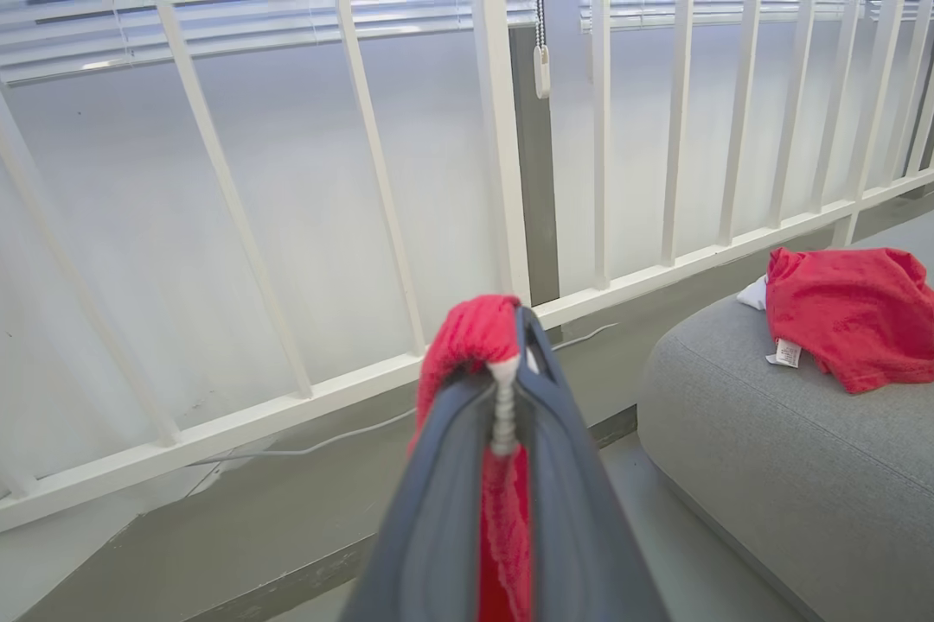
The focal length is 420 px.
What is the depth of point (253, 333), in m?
0.832
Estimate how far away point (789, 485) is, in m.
0.447
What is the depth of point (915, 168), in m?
1.393
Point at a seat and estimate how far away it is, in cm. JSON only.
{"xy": [801, 450], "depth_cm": 43.8}
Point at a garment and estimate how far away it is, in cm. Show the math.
Position in the image: (861, 314)
Opposite edges: (866, 391), (867, 249)
Size in pixels = √((867 - 866)² + (391 - 249)²) = 142 px
Physical size ≈ 15.5 cm
Distance from the camera = focal length · physical size / size in pixels = 420 · 15.5 / 142 = 45.8 cm
